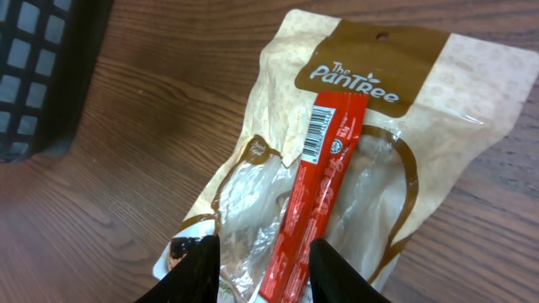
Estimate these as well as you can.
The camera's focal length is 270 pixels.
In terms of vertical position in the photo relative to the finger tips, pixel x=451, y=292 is further down.
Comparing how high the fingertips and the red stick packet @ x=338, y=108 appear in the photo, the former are lower.
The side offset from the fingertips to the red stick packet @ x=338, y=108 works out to 0.038 meters right.
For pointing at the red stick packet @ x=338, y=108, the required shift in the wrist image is up.
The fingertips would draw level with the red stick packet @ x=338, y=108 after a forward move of 0.073 meters.
